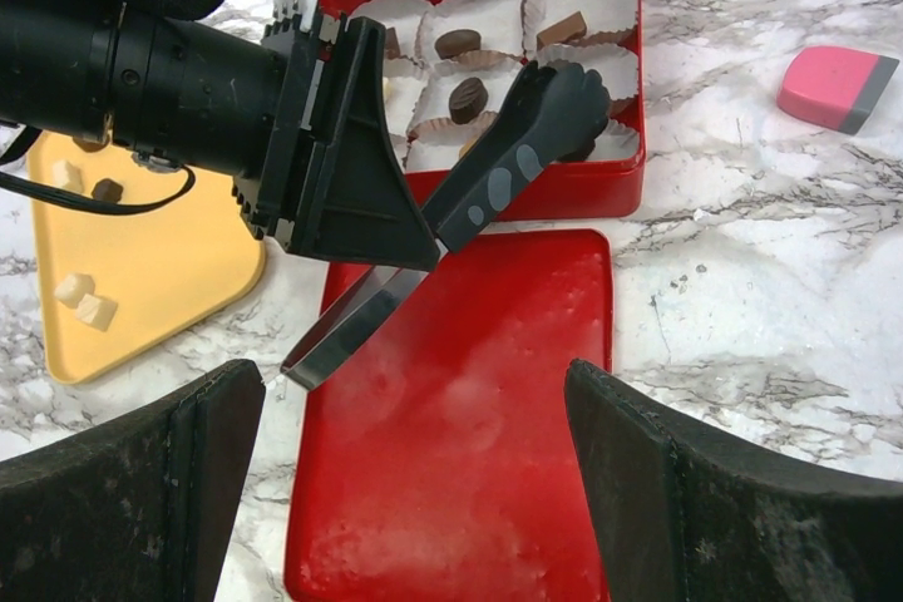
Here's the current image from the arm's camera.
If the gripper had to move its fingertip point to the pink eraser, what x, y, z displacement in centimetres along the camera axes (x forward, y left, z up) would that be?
[17.6, -25.0, 15.2]
